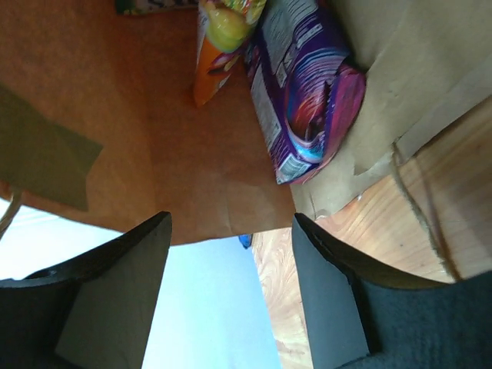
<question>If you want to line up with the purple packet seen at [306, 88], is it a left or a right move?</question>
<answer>That's right.</answer>
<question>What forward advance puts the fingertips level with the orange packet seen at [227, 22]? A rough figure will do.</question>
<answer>Estimated 4 in.</answer>
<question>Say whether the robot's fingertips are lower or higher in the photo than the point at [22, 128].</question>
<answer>In the photo, the robot's fingertips appear lower than the point at [22, 128].</answer>
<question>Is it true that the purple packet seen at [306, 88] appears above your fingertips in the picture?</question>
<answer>Yes.</answer>
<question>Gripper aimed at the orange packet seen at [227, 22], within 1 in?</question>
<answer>No</answer>
